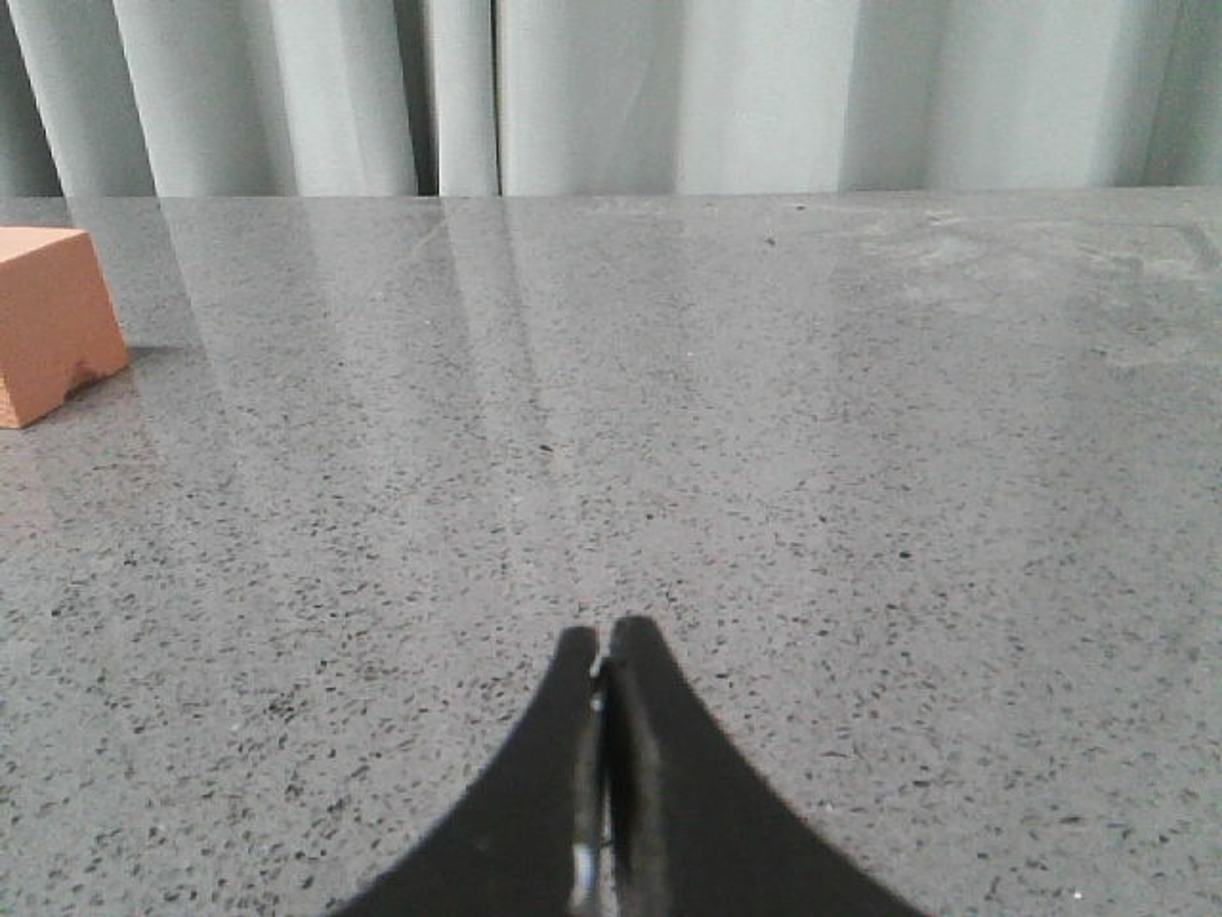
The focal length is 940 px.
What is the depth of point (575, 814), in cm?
7.3
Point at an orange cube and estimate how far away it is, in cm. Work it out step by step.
Position in the image: (62, 342)
Endpoints: (63, 230), (63, 400)
Apparent span = 400 − 230 = 170 px
Real span ≈ 6.6 cm
Distance = focal length × real span / apparent span = 940 × 6.6 / 170 = 36.5 cm
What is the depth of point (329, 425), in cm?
35.3
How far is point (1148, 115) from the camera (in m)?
0.603
